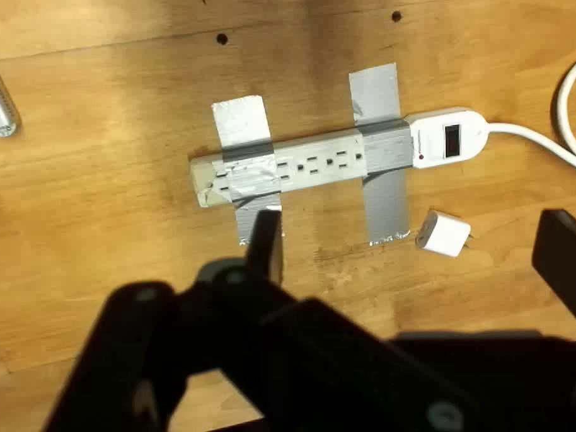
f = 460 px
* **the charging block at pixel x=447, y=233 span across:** 51 millimetres.
